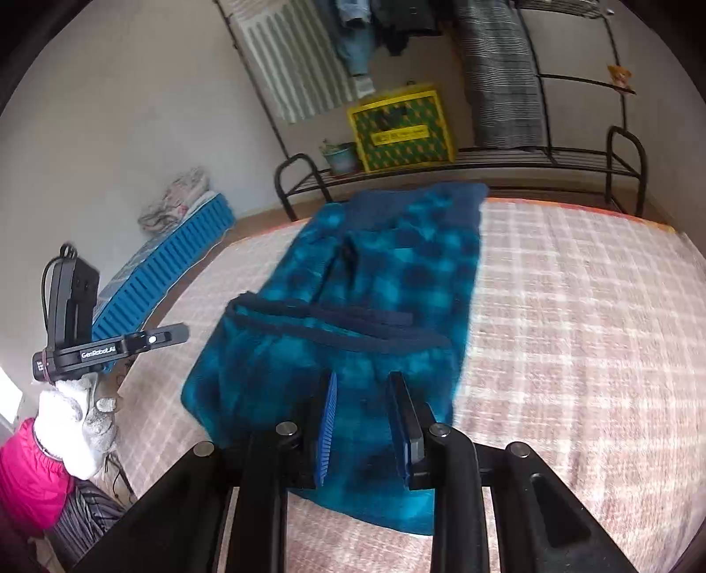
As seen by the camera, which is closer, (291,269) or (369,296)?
(369,296)

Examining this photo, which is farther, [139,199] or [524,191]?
[139,199]

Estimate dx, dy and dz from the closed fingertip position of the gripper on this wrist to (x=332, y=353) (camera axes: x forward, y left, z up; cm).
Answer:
(8.4, 2.0, 0.0)

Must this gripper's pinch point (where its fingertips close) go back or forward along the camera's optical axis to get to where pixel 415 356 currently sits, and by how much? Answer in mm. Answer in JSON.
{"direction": "forward", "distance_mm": 66}

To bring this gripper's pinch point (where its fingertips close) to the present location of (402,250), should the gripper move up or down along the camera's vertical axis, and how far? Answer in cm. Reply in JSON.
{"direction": "up", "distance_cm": 10.1}

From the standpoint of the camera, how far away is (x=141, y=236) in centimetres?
187.6

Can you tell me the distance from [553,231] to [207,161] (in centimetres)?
219.3

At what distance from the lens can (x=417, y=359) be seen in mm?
192

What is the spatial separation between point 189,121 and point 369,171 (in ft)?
5.253

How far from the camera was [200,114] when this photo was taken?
131.5cm

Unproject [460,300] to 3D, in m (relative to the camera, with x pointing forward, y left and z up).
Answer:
(0.243, -0.099, 0.006)

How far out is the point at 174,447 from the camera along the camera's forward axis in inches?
10.15

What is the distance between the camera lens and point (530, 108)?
49.2cm

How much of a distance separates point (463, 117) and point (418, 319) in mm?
1018

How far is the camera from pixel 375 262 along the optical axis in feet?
0.943

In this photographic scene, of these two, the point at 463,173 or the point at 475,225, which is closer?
the point at 475,225

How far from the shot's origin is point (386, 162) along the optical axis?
34.31 inches

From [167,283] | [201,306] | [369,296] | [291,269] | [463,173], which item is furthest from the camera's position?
[167,283]

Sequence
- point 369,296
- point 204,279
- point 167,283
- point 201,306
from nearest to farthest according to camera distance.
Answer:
point 369,296 < point 201,306 < point 204,279 < point 167,283

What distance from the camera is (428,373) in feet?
0.597

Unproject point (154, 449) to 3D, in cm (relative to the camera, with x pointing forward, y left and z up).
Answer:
(26.8, 28.9, -20.5)

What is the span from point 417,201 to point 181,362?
464 millimetres

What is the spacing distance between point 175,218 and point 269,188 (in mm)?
752

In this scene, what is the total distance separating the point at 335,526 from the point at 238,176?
6.793ft

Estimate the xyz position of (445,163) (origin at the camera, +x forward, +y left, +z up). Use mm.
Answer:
(787, -300, 484)

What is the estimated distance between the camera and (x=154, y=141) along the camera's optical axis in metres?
1.551

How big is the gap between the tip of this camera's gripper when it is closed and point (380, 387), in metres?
0.064
